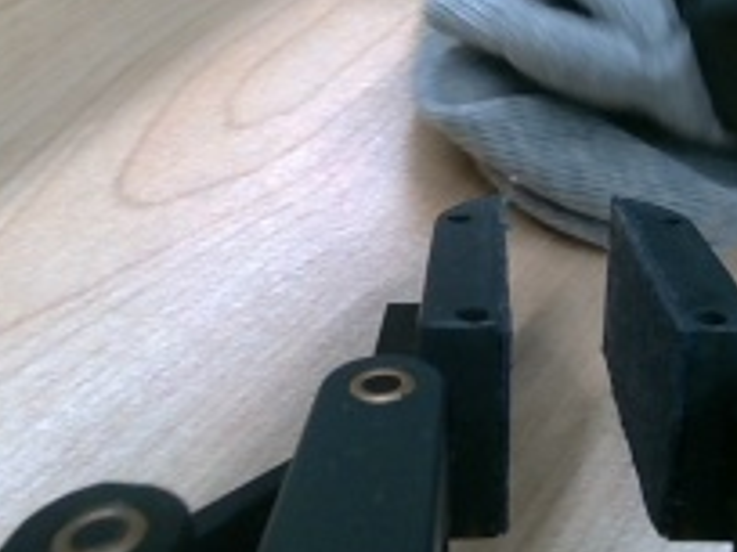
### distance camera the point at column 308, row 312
0.119m

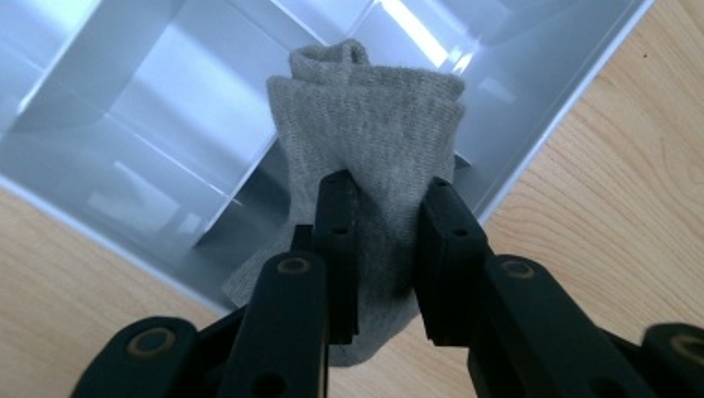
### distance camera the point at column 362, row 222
0.092m

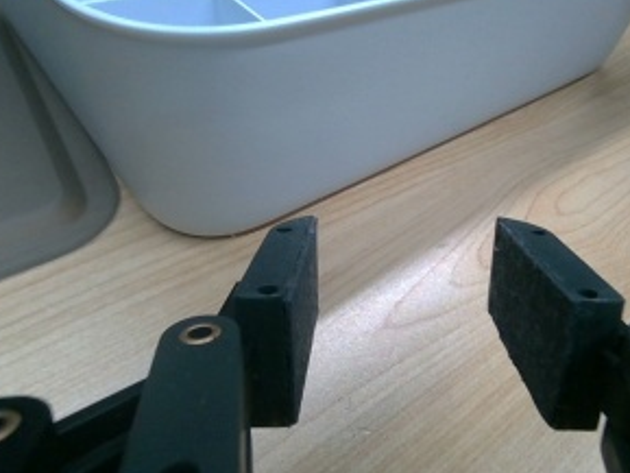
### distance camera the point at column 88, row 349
0.140m

